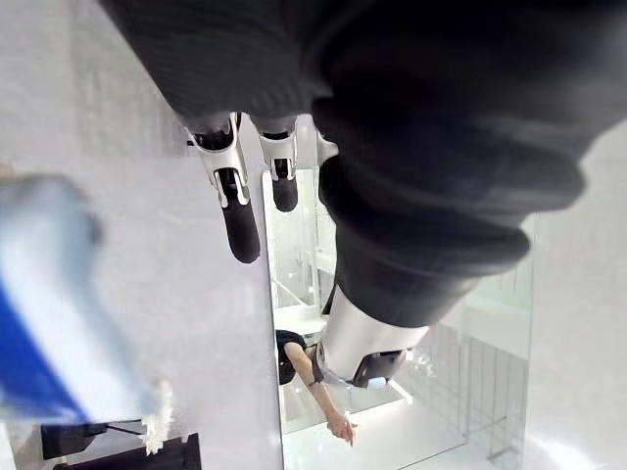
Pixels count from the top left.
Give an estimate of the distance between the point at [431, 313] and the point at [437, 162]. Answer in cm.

Roughly 6.0 cm.

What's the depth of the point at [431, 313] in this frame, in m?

0.101 m or so.

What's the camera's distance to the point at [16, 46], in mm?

The camera is 288 mm from the point at [16, 46].

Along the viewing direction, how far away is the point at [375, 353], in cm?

Around 12.7 cm.

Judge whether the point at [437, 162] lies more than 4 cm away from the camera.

Yes

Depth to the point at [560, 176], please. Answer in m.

Depth: 0.062 m.

